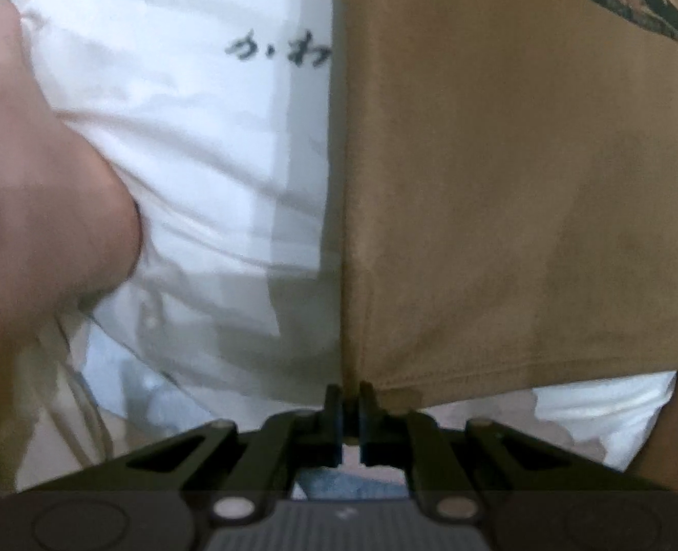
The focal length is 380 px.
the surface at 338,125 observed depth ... 0.189 m.
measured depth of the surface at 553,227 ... 0.170 m.
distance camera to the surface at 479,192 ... 0.163 m.
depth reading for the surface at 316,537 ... 0.047 m.
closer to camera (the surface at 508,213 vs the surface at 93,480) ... The surface at 93,480.
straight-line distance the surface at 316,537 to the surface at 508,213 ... 0.163 m.
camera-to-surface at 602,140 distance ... 0.164 m.
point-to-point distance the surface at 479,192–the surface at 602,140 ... 0.094 m.
